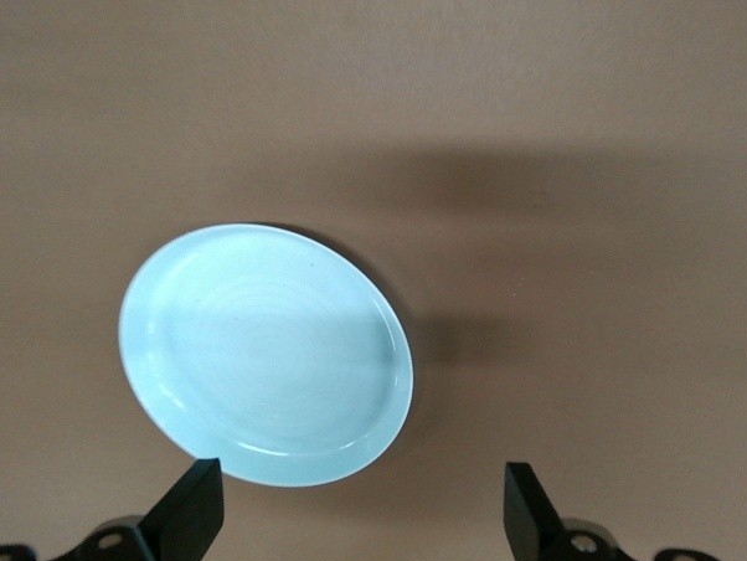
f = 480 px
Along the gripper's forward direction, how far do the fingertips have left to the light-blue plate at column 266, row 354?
14.9 centimetres

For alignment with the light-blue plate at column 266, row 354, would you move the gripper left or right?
left

